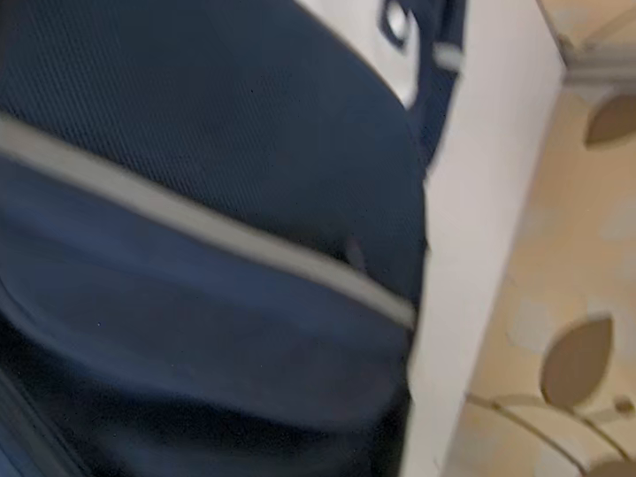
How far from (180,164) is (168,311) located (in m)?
0.048

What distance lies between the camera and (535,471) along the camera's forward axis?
773 mm

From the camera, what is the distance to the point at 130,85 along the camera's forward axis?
0.608 ft

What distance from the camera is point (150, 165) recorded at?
0.626 ft

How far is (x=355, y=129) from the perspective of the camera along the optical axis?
0.294 metres

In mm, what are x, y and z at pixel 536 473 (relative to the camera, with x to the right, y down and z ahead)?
(222, 242, 772)

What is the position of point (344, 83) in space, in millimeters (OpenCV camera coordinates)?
(9, -66, 286)

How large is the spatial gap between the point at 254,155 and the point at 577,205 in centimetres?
68.2

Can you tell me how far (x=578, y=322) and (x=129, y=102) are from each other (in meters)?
0.713

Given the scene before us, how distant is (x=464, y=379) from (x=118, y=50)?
2.080 ft

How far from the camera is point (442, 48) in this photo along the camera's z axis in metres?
0.427

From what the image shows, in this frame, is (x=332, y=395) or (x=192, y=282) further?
(x=332, y=395)

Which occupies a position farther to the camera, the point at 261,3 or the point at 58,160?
the point at 261,3

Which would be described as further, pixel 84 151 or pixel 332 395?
pixel 332 395

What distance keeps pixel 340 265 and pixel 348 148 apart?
51 millimetres

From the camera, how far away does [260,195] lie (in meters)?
0.237

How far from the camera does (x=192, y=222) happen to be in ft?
0.667

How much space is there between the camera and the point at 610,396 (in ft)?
2.521

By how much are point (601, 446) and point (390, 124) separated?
0.565 metres

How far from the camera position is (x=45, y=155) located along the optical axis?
0.161 metres

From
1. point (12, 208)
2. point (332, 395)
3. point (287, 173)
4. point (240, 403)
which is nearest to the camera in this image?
point (12, 208)

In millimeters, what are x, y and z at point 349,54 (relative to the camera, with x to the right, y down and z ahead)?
(11, -79, 290)

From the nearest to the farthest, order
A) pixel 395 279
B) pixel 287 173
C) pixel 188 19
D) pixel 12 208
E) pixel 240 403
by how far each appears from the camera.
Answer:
pixel 12 208
pixel 188 19
pixel 240 403
pixel 287 173
pixel 395 279
